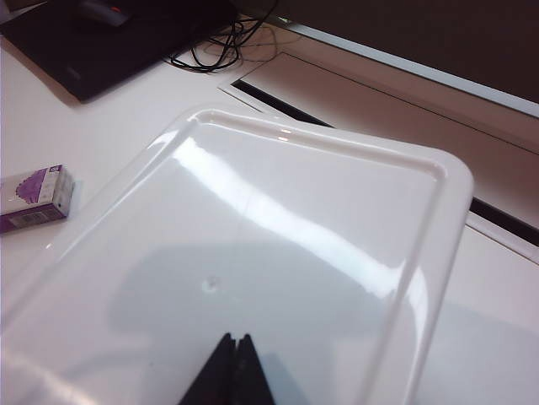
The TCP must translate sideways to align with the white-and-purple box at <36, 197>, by 219mm left.
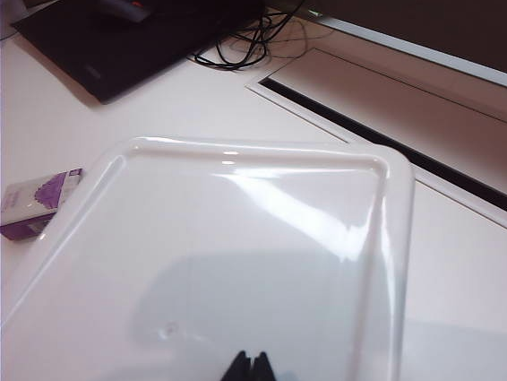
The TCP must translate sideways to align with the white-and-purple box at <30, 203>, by 233mm left.
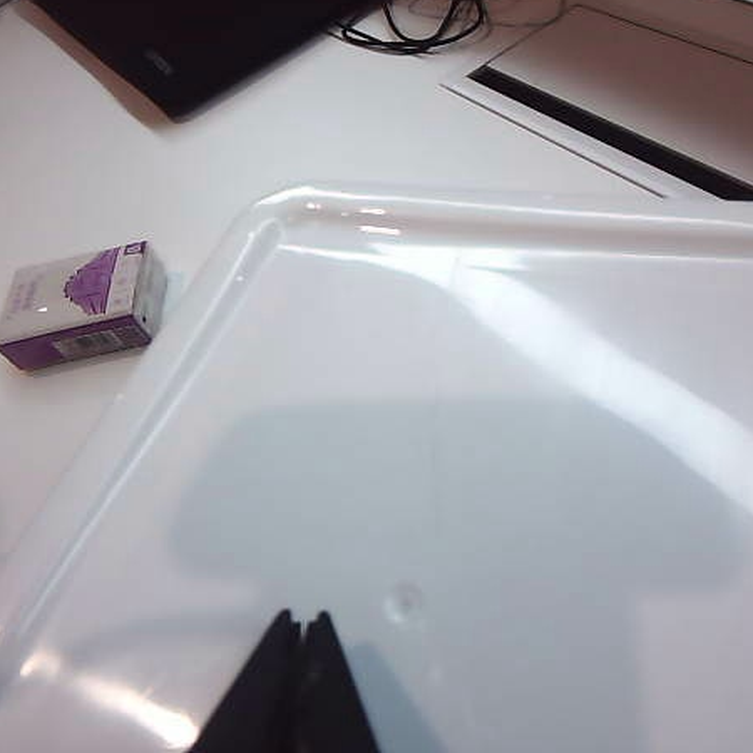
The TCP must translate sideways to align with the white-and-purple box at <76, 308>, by 147mm left.
